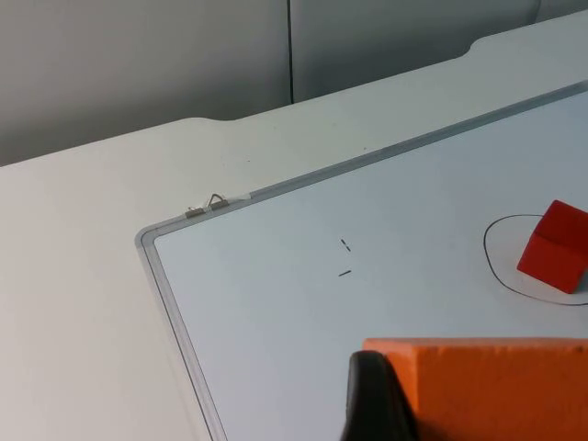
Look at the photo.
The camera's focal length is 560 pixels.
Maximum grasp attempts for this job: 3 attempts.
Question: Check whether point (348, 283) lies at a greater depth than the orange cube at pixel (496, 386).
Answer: Yep.

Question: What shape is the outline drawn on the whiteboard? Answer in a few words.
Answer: A rough circle

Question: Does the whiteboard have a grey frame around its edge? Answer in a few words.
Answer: Yes, it does

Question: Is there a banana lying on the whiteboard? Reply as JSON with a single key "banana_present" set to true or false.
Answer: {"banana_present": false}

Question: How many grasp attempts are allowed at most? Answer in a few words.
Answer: 3 attempts

